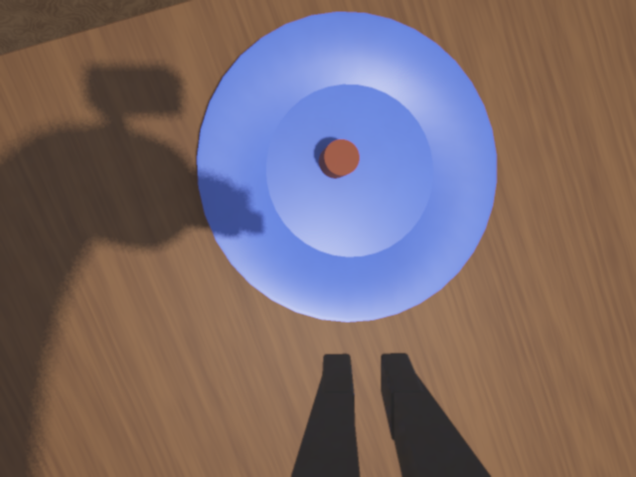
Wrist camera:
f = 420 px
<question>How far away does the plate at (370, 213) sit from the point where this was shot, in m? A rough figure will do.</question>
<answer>around 0.38 m</answer>
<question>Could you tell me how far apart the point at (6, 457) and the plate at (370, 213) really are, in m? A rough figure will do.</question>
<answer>around 0.37 m</answer>
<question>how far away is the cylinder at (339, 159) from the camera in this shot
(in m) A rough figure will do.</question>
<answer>around 0.34 m</answer>
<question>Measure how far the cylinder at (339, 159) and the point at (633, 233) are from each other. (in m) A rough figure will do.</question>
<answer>around 0.32 m</answer>
